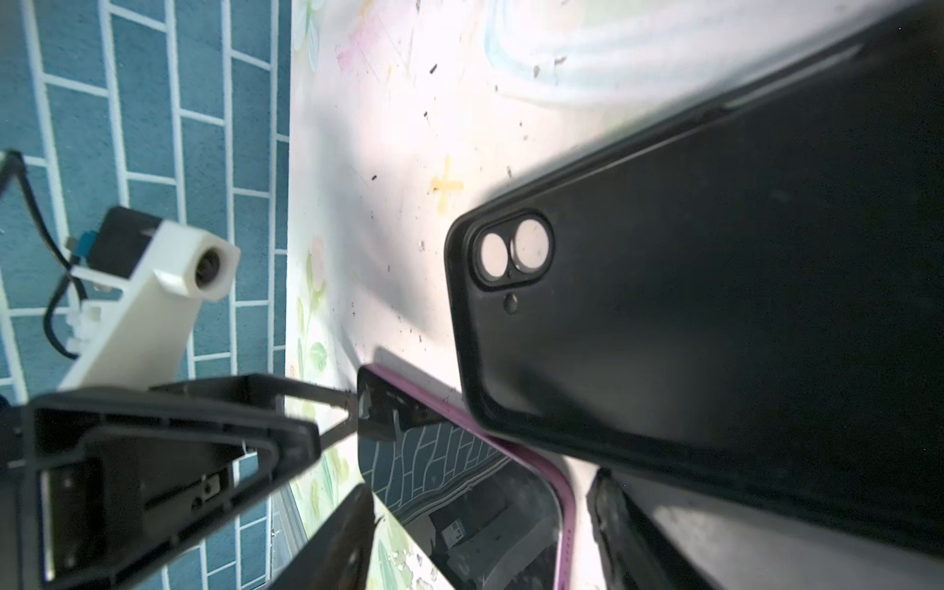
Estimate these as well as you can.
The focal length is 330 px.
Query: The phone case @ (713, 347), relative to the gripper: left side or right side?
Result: Right.
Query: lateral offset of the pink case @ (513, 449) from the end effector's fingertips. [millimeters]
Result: 13 mm to the right.
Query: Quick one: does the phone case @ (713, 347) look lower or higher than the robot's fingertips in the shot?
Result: Higher.
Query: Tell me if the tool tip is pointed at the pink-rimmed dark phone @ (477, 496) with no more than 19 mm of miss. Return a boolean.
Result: False
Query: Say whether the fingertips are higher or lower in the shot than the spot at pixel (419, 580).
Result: Higher.
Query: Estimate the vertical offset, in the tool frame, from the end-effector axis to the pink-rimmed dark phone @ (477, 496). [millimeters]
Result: 33 mm down.
